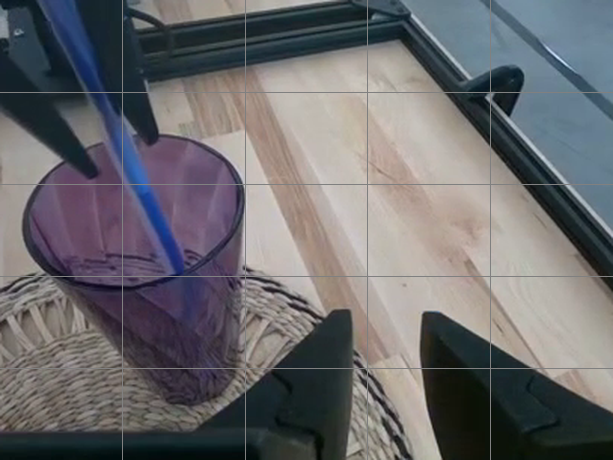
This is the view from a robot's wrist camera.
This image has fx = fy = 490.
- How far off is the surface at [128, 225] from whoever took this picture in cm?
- About 25.8 cm
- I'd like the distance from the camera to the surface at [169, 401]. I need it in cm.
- About 30.6 cm
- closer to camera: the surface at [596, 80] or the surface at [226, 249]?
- The surface at [226, 249]
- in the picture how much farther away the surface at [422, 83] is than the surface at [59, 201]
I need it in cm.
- About 31.6 cm
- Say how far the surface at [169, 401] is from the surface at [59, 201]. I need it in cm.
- About 14.7 cm
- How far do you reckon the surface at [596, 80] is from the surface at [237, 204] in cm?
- About 234.3 cm
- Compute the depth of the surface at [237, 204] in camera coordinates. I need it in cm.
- About 21.5 cm
